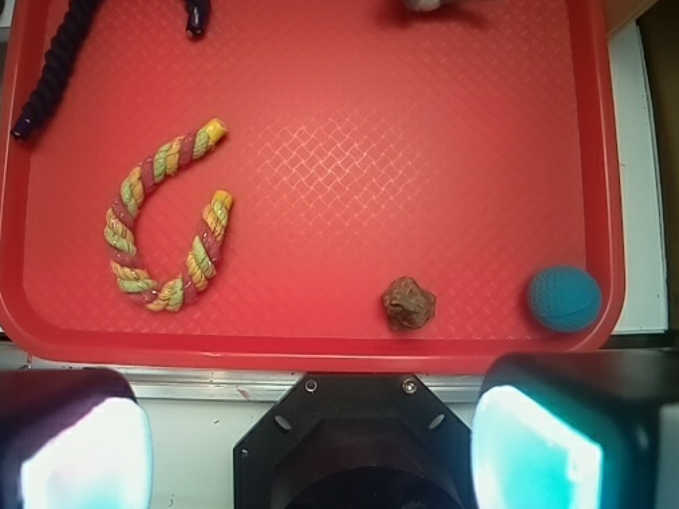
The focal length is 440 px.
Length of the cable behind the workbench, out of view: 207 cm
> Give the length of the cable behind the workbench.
The cable behind the workbench is 207 cm long.
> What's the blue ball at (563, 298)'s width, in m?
0.04 m
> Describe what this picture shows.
A red tray seen from above holds a multicoloured rope, a dark rope, a small brown lump, a textured blue ball and a partly visible greyish object, with parts of a gripper at the bottom of the view.
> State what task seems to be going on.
A gripper seems to be positioned over a tray to pick up or sort small objects.
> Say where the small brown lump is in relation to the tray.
The small brown lump is on the red tray, near its edge closest to the gripper.
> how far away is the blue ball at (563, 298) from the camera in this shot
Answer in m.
0.26 m
